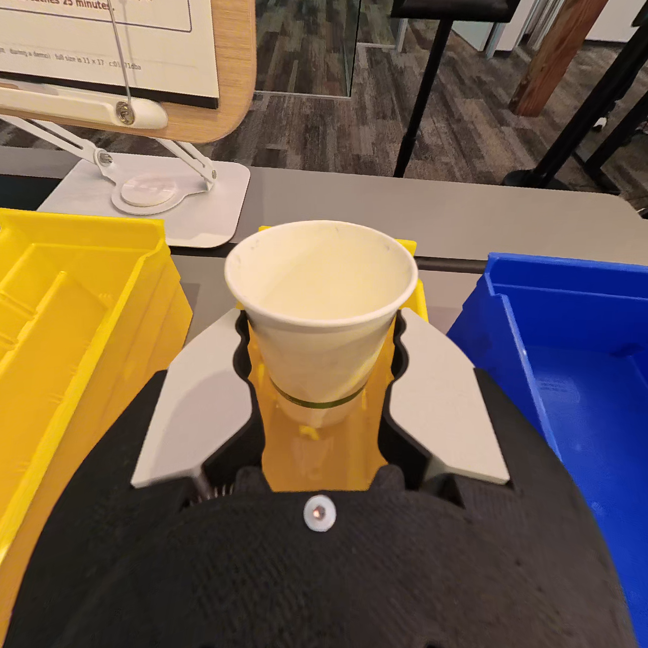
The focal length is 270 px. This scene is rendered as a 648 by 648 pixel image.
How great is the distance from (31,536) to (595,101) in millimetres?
898

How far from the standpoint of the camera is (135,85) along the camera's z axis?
174 millimetres

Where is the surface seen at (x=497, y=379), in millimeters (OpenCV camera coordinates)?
(107, 34, 167)

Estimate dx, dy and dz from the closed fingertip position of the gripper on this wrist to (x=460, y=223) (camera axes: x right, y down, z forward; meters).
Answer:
(0.179, -0.124, 0.210)

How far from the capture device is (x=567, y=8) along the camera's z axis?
1.726 metres

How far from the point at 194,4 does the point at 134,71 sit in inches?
2.09

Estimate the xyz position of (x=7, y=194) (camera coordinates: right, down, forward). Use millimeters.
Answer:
(-384, -157, 329)

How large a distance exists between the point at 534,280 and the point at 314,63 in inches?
131.81

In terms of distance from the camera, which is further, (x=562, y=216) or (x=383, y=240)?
(x=562, y=216)

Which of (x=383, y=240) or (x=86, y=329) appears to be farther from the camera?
(x=86, y=329)

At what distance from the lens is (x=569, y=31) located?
176.1 cm

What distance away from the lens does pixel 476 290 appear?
20.1 centimetres

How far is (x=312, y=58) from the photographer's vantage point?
258.4 cm

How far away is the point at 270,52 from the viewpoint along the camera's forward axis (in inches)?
102.68

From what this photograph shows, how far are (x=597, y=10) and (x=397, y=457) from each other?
10.088 ft

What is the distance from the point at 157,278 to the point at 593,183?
256.2 centimetres

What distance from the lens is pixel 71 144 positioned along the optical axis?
30.3cm

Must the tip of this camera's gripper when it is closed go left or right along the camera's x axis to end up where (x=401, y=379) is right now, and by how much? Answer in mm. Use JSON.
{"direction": "right", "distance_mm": 26}

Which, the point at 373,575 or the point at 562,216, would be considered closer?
the point at 373,575

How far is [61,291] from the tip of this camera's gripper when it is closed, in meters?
0.212

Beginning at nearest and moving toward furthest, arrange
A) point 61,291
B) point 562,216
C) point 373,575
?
point 373,575 → point 61,291 → point 562,216

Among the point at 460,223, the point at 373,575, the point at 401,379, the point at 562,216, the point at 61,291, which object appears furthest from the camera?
the point at 562,216

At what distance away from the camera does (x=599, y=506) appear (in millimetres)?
198

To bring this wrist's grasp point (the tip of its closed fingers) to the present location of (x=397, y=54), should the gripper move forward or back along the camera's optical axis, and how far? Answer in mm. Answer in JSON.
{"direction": "forward", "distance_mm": 2607}

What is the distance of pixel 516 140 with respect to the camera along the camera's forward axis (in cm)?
196.2

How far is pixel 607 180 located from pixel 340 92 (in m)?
1.979

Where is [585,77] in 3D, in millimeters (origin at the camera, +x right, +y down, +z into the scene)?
(2600, -2449, 2701)
